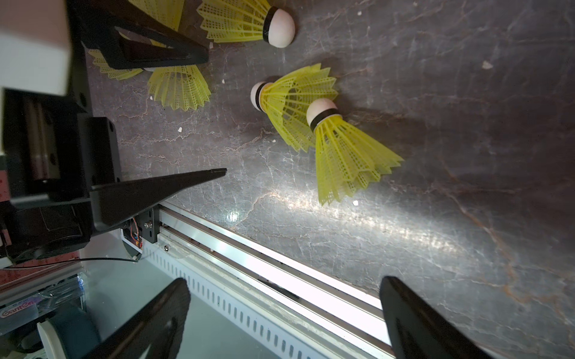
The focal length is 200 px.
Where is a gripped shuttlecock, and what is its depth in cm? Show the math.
Position in the image: (236, 20)
Opposite edges: (203, 17), (294, 25)
Span in pixels = √((294 − 203)² + (25 − 17)²) = 91 px
Real span ≈ 8.1 cm
Distance from the camera = focal length × real span / span in pixels = 200 × 8.1 / 91 = 17.8 cm
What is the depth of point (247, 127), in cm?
23.4
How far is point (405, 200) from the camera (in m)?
0.17
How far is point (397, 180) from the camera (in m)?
0.17
